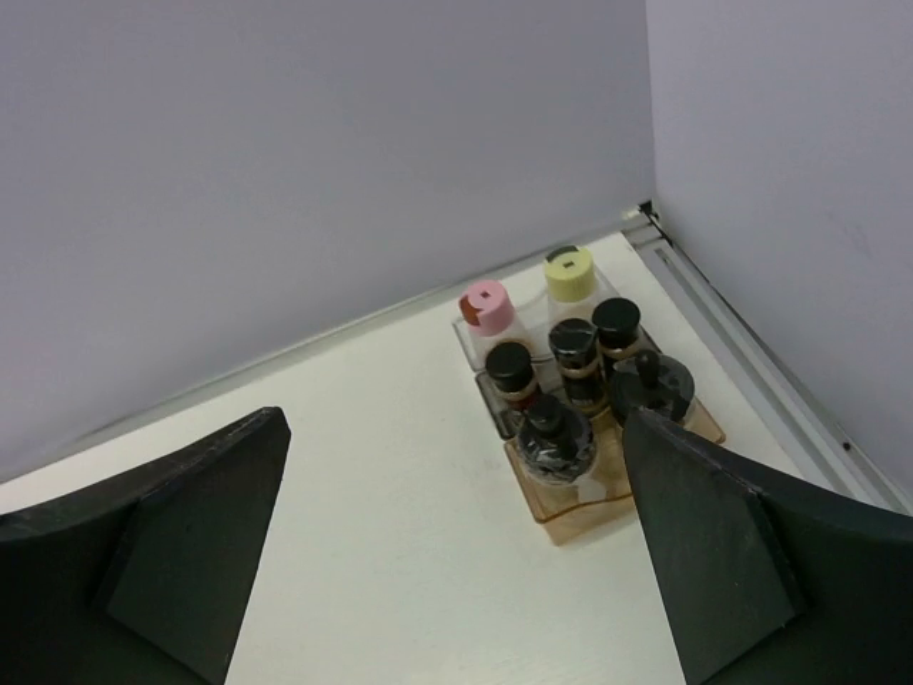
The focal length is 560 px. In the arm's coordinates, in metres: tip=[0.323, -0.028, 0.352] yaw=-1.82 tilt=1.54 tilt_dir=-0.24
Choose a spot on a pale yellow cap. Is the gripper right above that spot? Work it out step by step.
Pale yellow cap: pixel (568, 264)
Spot straight below the gripper: (600, 659)
Gap right in the picture ~ 0.028 m, ignoring height (the point only appears left of the landing spot because of the viewpoint)
Gap up in the picture ~ 0.307 m
Picture right, in the arm's axes = (cos(yaw), sin(yaw)) = (cos(-1.82), sin(-1.82)) = (-0.247, -0.969)
Picture up, in the arm's axes = (-sin(yaw), cos(yaw)) = (0.969, -0.247)
Move = gap right * picture right + gap up * picture up = 0.028 * (-0.247, -0.969) + 0.307 * (0.969, -0.247) = (0.291, -0.103) m
Goal = tip + move = (0.323, -0.028) + (0.291, -0.103) = (0.614, -0.131) m
Distance to move = sqrt(0.291**2 + (-0.103)**2) = 0.309 m
Lined up (within 0.02 m)? 0.309 >= 0.02, so no
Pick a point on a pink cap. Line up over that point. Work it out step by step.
Pink cap: pixel (487, 306)
Spot straight below the gripper: (600, 659)
Gap right in the picture ~ -0.051 m
Gap up in the picture ~ 0.277 m
Picture right, in the arm's axes = (cos(yaw), sin(yaw)) = (cos(-1.82), sin(-1.82)) = (-0.247, -0.969)
Picture up, in the arm's axes = (-sin(yaw), cos(yaw)) = (0.969, -0.247)
Move = gap right * picture right + gap up * picture up = -0.051 * (-0.247, -0.969) + 0.277 * (0.969, -0.247) = (0.281, -0.019) m
Goal = tip + move = (0.323, -0.028) + (0.281, -0.019) = (0.604, -0.047) m
Distance to move = sqrt(0.281**2 + (-0.019)**2) = 0.282 m
Lined up before the move (within 0.02 m)? 0.282 >= 0.02, so no
